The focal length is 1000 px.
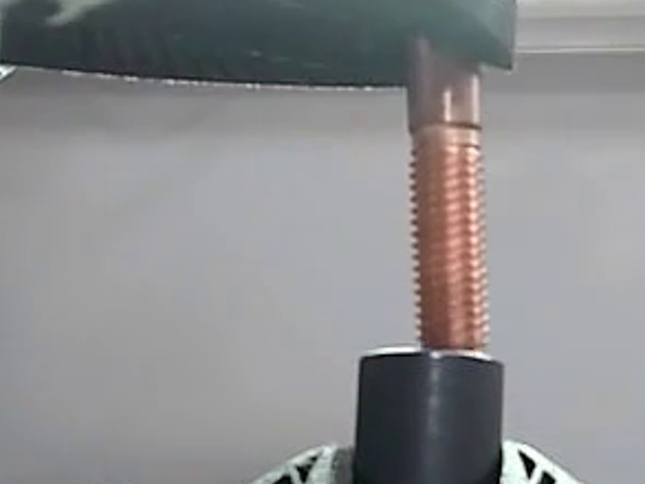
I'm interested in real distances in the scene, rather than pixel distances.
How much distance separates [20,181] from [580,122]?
30.8cm

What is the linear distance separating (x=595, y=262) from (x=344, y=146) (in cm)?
13.9

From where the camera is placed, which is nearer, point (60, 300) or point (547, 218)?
point (547, 218)

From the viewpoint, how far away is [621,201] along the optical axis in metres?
0.465

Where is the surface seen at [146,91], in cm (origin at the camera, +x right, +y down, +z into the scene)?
(-9.0, -7.8, 54.2)

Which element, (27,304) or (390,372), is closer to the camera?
(390,372)

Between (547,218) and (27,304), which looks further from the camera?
(27,304)

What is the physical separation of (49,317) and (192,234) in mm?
105

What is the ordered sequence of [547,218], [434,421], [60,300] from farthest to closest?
[60,300]
[547,218]
[434,421]

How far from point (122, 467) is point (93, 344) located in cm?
7.4

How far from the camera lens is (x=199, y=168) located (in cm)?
54.1

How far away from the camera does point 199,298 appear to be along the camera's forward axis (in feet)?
1.822

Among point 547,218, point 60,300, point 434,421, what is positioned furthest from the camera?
point 60,300

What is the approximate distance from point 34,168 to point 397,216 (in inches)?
8.12

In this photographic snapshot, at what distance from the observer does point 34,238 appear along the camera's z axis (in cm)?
58.3

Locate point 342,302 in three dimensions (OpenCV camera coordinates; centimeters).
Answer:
(1.0, 3.2, 52.7)

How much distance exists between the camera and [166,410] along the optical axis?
1.886 ft

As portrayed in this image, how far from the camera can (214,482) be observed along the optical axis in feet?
1.879

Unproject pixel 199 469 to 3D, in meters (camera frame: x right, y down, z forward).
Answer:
(-0.070, 0.130, 0.575)

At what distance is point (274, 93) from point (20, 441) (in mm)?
263

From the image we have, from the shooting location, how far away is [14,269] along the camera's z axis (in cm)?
59.1

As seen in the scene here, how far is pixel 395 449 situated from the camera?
0.404 feet

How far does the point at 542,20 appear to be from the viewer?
432 mm
